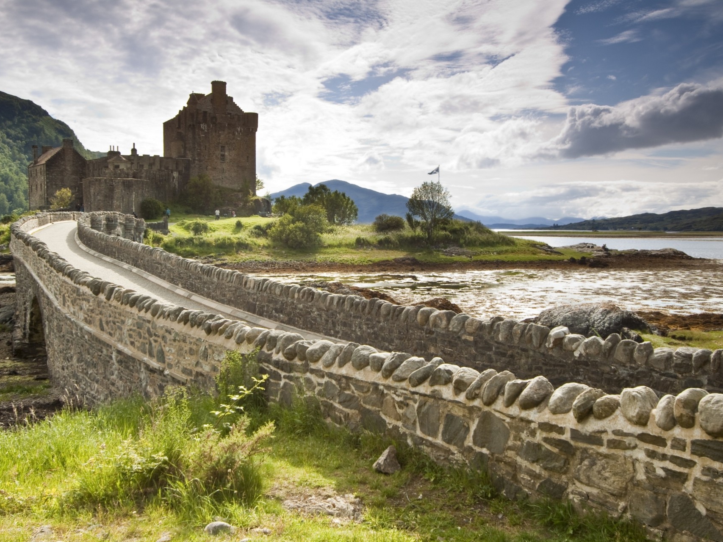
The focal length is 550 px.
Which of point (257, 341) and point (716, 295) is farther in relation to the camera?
point (716, 295)

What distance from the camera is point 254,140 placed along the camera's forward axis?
79.5 m

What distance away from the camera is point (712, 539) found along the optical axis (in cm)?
339

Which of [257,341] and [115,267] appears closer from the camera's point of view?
[257,341]

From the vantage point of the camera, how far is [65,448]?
5.84 metres

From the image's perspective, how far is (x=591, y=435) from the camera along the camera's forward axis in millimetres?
3830

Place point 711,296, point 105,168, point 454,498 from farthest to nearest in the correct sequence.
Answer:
point 105,168 → point 711,296 → point 454,498

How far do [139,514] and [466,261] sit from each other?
50541 millimetres

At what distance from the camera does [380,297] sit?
2646cm

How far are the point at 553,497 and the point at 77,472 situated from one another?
14.0ft

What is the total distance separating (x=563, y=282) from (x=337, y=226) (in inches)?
1492

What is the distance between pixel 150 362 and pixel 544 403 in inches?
269

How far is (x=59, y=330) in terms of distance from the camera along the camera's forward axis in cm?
1388

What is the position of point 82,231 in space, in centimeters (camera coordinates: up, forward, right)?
(195, 2740, -1389)

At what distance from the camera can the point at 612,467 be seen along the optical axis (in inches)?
148

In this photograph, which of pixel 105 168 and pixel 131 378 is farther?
pixel 105 168

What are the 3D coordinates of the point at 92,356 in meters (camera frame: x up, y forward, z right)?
(-1.75, 11.28, -5.51)

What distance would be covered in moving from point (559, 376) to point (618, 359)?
2.62ft

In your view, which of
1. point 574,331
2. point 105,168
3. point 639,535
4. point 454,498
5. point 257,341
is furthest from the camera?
point 105,168

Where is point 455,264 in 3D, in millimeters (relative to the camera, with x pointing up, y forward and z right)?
(565, 51148, 8630)

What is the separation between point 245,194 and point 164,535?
7397 cm

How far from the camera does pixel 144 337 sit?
920 cm

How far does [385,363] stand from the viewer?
531 centimetres
